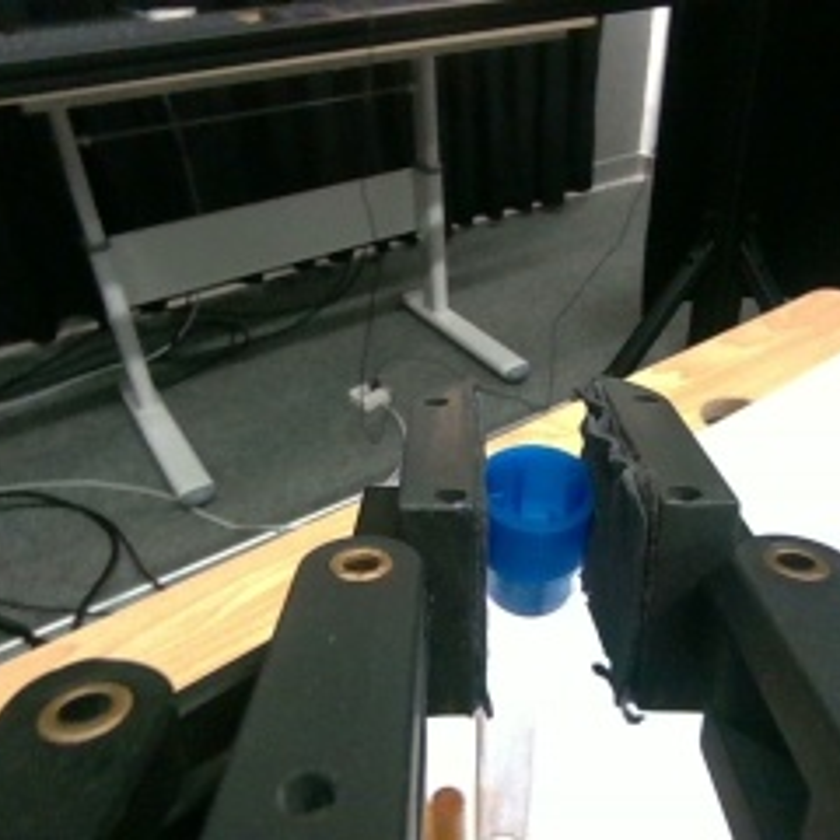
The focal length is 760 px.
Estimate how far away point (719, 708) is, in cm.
7.6
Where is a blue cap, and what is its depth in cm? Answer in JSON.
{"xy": [537, 526], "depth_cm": 9.2}
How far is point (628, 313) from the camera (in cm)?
198.4
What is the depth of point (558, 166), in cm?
256.1
